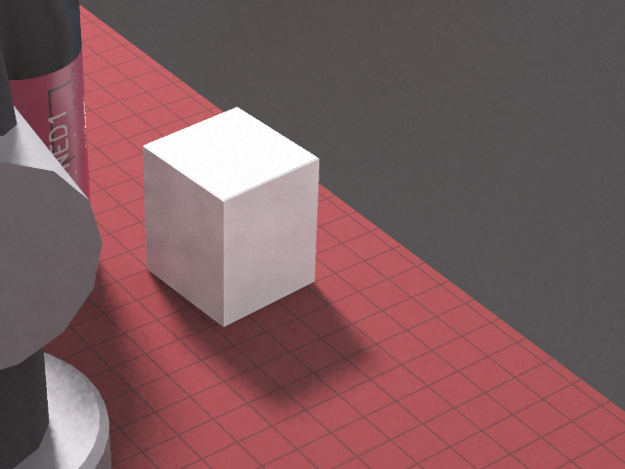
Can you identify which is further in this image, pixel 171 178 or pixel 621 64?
pixel 621 64

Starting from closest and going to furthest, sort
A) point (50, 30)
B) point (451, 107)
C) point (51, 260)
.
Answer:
1. point (51, 260)
2. point (50, 30)
3. point (451, 107)

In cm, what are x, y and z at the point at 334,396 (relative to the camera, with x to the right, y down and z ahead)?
(1.1, 7.8, 80.5)

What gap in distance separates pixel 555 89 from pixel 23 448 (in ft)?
7.679

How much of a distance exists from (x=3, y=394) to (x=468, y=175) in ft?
6.803

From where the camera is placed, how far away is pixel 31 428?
707 millimetres

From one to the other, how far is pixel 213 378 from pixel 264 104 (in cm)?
208.9

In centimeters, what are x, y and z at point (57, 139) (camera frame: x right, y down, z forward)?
(-12.6, -4.7, 81.9)

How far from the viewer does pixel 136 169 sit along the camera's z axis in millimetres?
966

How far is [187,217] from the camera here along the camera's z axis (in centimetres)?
83.3

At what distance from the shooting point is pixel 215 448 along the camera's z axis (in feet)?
2.531

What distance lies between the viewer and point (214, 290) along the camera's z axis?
0.839m

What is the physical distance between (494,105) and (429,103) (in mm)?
114

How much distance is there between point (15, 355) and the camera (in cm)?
65.3

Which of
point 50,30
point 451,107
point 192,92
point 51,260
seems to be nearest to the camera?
point 51,260

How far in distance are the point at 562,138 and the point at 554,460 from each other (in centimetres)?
208.7

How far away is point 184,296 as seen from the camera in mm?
865

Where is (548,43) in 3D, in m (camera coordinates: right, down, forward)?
(0.439, -0.356, 3.096)

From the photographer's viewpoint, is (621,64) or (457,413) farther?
(621,64)

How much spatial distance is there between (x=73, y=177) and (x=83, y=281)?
0.198m

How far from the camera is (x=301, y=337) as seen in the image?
842mm

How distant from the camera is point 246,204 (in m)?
0.814
